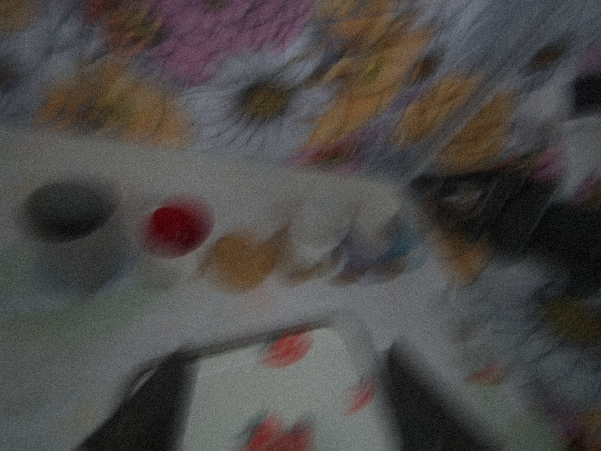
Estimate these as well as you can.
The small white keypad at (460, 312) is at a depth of 0.611 metres.
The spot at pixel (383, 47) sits 0.543 metres from the camera.
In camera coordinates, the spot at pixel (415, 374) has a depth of 0.079 metres.
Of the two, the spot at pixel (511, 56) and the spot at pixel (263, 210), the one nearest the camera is the spot at pixel (263, 210).
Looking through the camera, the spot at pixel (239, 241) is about 0.473 metres away.
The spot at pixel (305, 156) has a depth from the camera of 0.734 metres.
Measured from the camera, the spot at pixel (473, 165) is 0.744 metres away.
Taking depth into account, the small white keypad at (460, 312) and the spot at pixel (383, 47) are 0.582 metres apart.
